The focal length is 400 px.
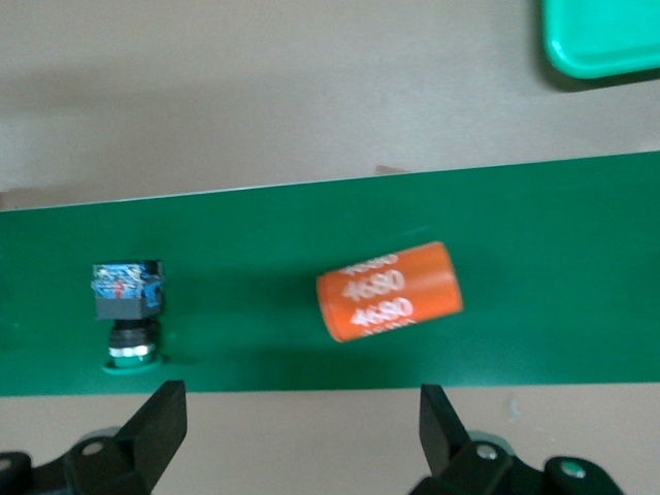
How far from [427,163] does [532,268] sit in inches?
4.69

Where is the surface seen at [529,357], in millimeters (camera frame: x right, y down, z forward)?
(130, 71, 262)

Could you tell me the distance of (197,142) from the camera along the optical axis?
347 mm

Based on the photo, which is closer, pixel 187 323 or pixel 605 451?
pixel 187 323

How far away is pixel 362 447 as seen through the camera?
14.36 inches

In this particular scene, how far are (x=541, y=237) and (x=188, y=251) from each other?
0.786ft

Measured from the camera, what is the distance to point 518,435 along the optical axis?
0.34 m

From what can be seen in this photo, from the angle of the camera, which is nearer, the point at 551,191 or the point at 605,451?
the point at 551,191

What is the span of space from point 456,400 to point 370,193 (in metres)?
0.21

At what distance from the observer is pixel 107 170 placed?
361mm

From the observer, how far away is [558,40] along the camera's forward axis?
279 millimetres

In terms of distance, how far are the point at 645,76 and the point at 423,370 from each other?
27.2 cm

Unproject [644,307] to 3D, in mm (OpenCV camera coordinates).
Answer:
(197, 37, 251)

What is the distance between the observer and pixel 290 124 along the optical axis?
1.099 feet

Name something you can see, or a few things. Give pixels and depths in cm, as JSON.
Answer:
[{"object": "orange cylinder", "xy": [388, 290], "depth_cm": 21.1}]

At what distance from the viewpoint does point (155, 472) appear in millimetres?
124

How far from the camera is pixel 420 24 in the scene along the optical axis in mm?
311

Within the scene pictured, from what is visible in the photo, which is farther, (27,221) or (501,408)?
(501,408)
